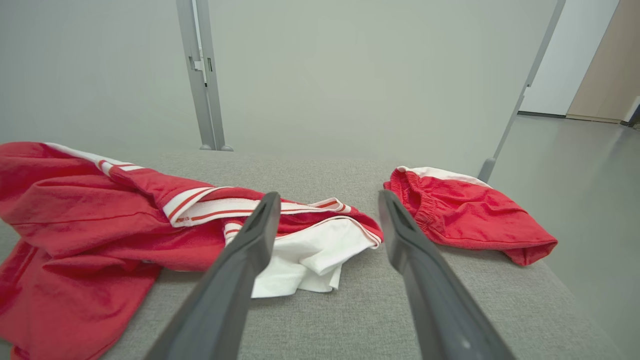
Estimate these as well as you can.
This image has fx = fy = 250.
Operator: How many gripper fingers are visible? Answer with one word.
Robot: Two
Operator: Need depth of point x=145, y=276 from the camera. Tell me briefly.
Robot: That's 21.3 centimeters.
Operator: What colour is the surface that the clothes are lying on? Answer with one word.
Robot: Grey
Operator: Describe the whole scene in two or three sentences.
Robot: Red and white pieces of clothing lie crumpled on a grey fabric surface, with a larger striped one on the left and a smaller one on the right. Two dark gripper fingers reach in from the bottom of the view. Behind them is a pale panel with metal strips, and a grey floor shows on the right.
